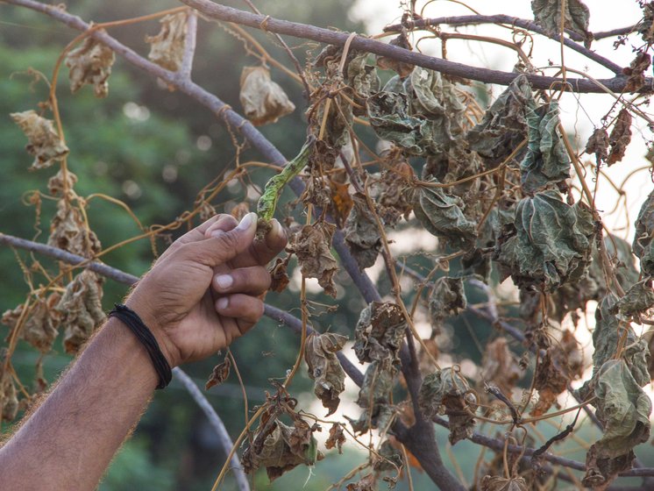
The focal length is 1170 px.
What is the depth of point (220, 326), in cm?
92.7
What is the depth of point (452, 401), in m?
0.893
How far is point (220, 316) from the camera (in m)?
0.931
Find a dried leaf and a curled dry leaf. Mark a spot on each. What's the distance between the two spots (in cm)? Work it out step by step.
Dried leaf: pixel (617, 422), depth ≈ 80.4 cm
Curled dry leaf: pixel (546, 242), depth ≈ 82.7 cm
Offset in the image plane ≈ 13.2 cm
Depth offset = 82.7 - 80.4 = 2.3 cm
Distance = √(offset in the image plane² + depth offset²) = √(13.2² + 2.3²) = 13.4 cm
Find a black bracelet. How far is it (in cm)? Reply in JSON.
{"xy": [145, 341], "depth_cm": 86.2}
